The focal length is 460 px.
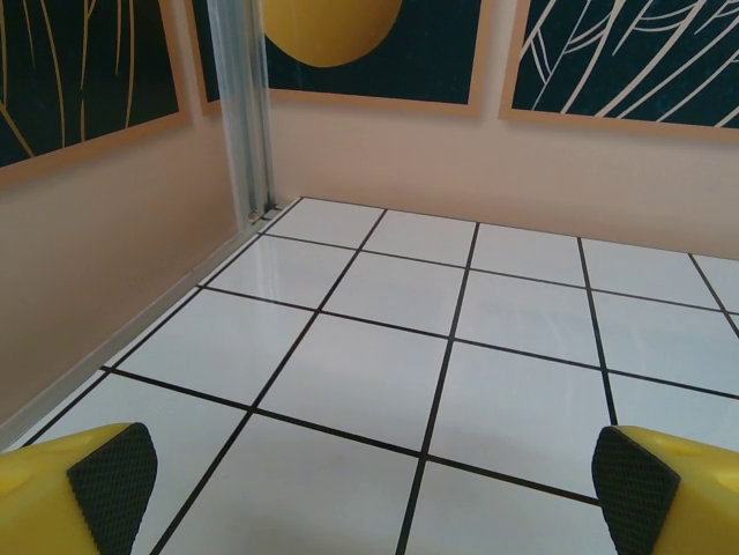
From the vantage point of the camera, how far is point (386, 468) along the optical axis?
0.760 feet

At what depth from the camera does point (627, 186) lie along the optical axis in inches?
17.23

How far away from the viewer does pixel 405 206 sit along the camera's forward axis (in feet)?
1.688

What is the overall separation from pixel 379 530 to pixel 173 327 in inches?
8.03

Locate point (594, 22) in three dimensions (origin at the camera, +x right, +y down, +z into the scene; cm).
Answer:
(19.2, -21.8, 38.3)

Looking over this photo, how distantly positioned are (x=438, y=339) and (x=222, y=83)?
0.346 meters

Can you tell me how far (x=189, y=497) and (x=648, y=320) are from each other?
331 millimetres

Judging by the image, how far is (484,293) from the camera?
37.2 cm

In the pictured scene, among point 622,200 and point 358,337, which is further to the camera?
point 622,200

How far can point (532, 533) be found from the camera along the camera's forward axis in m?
0.205

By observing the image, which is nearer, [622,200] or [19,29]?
[19,29]

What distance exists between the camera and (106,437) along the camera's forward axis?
8.2 cm

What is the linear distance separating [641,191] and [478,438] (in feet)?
1.068

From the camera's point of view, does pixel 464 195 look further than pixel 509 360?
Yes

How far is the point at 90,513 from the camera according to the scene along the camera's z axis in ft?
0.245

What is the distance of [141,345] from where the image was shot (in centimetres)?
30.9

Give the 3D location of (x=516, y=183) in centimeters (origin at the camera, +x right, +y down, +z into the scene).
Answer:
(15.3, -9.9, 46.8)

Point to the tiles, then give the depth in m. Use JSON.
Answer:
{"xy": [520, 382], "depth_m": 0.286}
